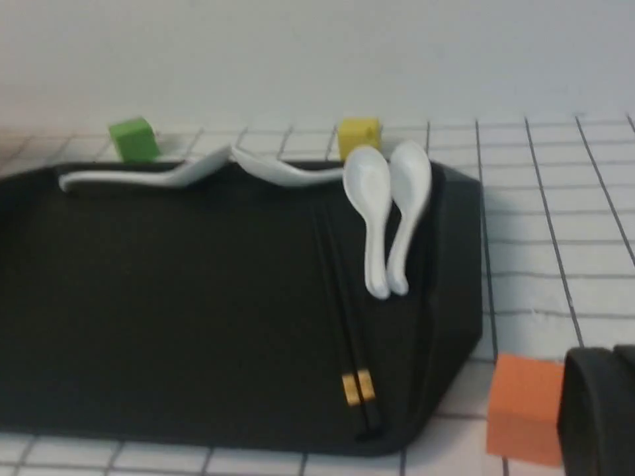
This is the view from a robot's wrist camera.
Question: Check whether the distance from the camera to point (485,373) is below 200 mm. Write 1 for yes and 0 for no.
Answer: 0

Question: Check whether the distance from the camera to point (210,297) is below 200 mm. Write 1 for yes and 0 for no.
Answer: 0

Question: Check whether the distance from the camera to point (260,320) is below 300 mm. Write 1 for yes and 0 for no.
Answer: 0

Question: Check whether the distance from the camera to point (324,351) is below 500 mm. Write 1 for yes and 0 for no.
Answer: 1

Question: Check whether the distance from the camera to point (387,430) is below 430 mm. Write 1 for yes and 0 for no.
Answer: 1

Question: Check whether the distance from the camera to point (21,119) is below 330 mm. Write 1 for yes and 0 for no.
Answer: 0

